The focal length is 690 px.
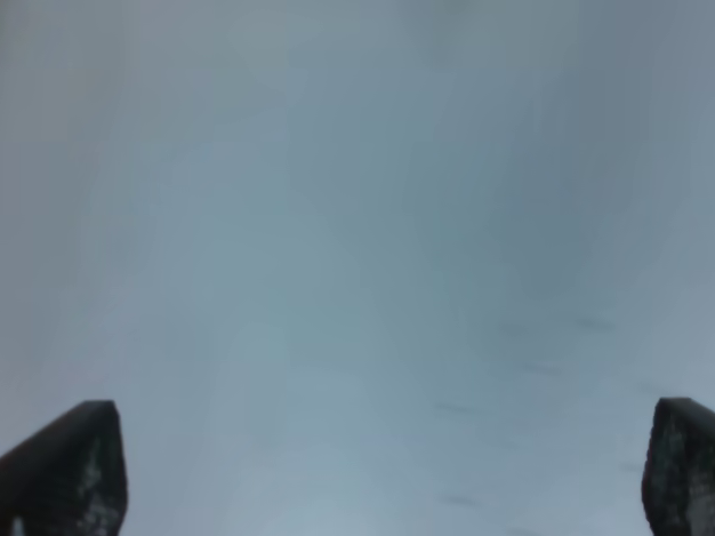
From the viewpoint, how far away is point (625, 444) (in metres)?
0.247

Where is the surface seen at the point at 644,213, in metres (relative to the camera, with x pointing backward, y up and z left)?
(-0.233, 0.018, -0.096)

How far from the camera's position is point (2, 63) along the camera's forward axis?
23.4 cm

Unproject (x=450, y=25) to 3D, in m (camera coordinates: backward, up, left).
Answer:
(-0.226, 0.078, -0.030)

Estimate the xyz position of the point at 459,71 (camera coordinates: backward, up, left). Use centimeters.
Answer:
(-22.8, 6.4, -3.3)

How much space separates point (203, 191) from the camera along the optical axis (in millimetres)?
238

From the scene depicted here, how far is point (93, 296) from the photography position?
9.66 inches

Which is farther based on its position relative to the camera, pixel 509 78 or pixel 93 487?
pixel 509 78

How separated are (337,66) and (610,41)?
0.088m

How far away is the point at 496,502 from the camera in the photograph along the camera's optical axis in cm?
25.2

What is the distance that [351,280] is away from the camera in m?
0.241

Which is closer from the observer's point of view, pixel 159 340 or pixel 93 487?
pixel 93 487

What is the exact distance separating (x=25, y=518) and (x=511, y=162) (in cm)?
18.2

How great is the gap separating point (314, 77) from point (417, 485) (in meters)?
0.147

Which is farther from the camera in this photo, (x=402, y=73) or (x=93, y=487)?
(x=402, y=73)

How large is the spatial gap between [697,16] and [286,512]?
0.717 feet

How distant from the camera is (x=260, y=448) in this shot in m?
0.252

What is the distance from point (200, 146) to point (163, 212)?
2.6 cm

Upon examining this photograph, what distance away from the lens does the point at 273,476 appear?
253 millimetres

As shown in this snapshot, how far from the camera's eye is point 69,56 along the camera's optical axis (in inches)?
9.17
